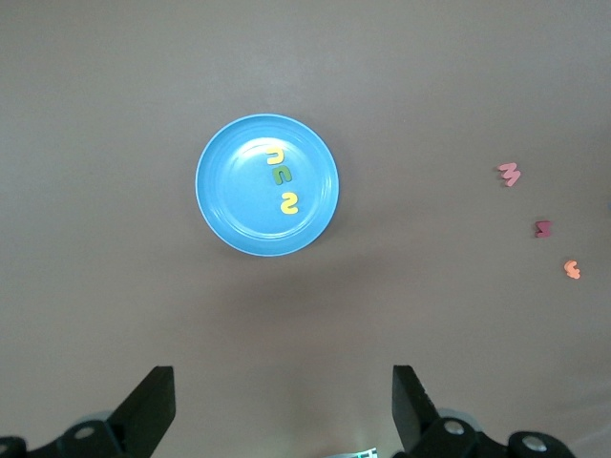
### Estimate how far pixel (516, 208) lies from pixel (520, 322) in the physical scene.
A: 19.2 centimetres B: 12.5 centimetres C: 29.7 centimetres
A: 19.2 centimetres

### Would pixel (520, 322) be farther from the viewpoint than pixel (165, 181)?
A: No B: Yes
B: Yes

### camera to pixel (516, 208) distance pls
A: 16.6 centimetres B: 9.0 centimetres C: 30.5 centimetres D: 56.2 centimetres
D: 56.2 centimetres

